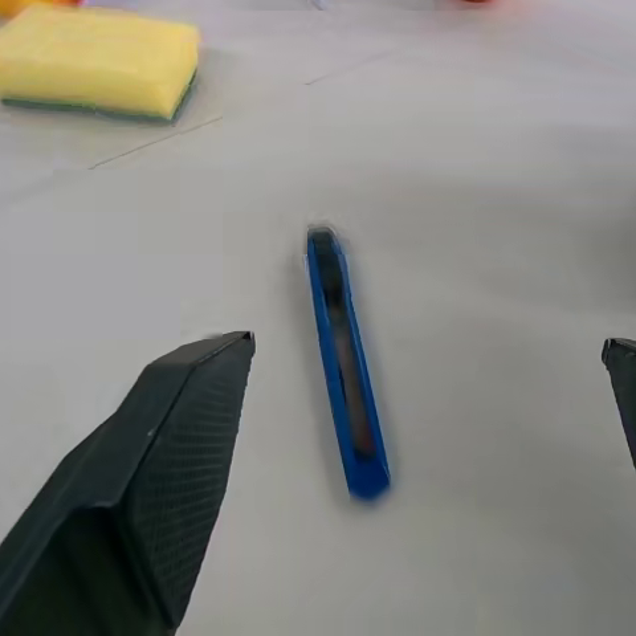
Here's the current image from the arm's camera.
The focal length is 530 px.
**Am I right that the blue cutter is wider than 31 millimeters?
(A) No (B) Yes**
A

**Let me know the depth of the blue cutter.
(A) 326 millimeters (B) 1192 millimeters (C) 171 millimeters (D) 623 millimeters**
C

